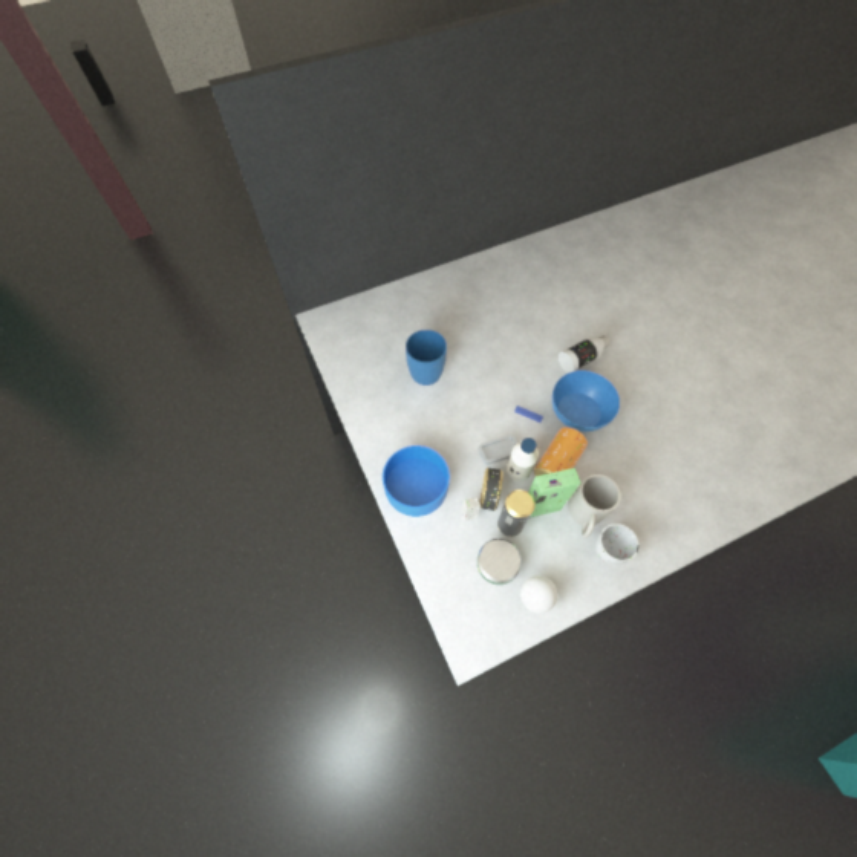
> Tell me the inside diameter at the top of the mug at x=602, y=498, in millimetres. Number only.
68
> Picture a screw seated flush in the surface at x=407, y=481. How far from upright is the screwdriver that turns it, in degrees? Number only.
0
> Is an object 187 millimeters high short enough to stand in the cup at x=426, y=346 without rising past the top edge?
no
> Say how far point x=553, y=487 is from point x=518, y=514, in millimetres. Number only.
80
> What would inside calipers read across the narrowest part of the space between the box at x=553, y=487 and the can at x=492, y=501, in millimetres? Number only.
53
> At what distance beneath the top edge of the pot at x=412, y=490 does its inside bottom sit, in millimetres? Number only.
56
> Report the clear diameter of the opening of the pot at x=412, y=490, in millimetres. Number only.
130
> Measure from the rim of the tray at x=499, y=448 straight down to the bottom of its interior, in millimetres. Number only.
8
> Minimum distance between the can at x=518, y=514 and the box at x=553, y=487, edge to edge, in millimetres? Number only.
10
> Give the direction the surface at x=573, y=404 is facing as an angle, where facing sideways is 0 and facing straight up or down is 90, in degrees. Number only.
90
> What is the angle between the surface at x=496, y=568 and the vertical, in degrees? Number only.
89
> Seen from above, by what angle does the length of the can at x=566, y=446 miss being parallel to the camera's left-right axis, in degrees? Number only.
56
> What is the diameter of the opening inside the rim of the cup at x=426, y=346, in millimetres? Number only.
86
